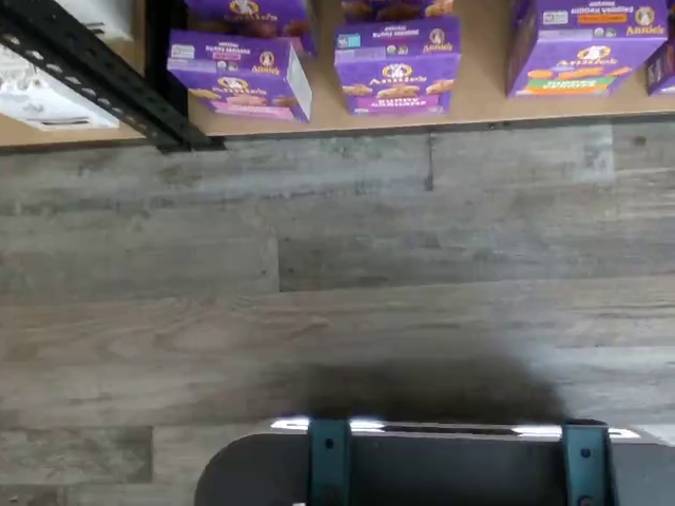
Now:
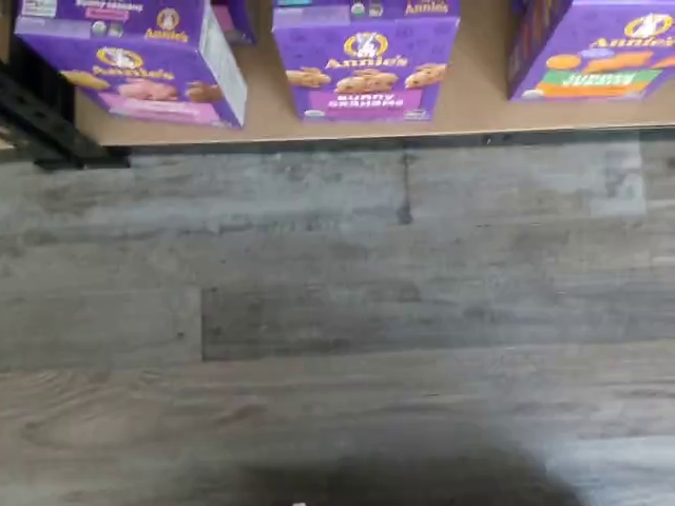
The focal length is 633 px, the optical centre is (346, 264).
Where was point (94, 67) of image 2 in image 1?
[213, 87]
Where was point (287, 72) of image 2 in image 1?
[343, 86]
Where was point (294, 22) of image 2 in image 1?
[349, 59]
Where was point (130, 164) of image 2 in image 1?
[225, 148]
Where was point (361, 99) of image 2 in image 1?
[395, 101]
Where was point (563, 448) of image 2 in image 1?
[545, 355]
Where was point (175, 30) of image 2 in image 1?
[271, 66]
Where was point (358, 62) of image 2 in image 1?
[392, 80]
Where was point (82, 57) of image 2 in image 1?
[207, 82]
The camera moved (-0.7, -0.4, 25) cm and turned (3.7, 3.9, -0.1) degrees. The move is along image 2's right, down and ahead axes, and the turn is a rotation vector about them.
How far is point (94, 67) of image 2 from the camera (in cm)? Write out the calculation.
Match in image 1: (213, 87)
Lens distortion: small
Corrected for the turn = (213, 87) rotated by (-3.7, -3.9, 0.1) degrees = (170, 128)
Disparity in x = 170 - 94 = 76 px
Pixels from centre = 170 - 346 = -176 px
Depth = (focal length · move right - pixels from centre · move ahead) / disparity = (633 · (-0.7) - (-176) · 25) / 76 = (-443.1 - (-4400)) / 76 = 3956.9 / 76 = 52.1 cm
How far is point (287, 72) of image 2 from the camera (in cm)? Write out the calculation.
Match in image 1: (343, 86)
Lens distortion: small
Corrected for the turn = (343, 86) rotated by (-3.7, -3.9, 0.1) degrees = (300, 129)
Disparity in y = 129 - 72 = 57 px
Pixels from centre = 129 - 264 = -135 px
Depth = (focal length · move down - pixels from centre · move ahead) / disparity = (633 · (-0.4) - (-135) · 25) / 57 = (-253.2 - (-3375)) / 57 = 3121.8 / 57 = 54.8 cm
